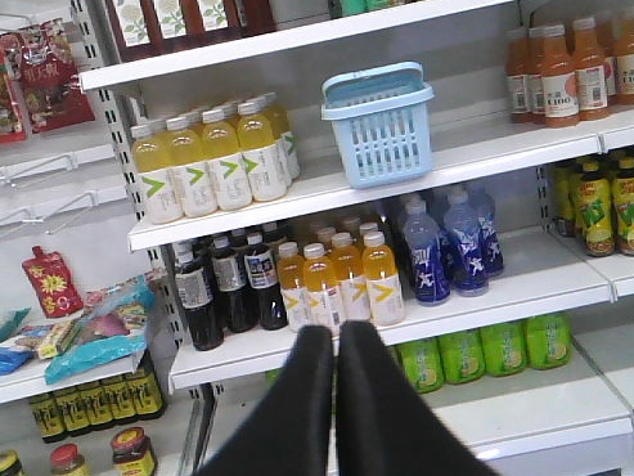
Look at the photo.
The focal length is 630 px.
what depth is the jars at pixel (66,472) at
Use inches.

Somewhere near 52.9 inches.

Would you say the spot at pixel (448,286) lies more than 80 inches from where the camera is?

no

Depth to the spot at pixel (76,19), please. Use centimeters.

Approximately 136.6 centimeters.

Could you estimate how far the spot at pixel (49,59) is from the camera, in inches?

Roughly 52.9 inches.

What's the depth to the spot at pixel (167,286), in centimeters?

About 151.7 centimeters.

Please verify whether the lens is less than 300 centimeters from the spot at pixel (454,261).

yes

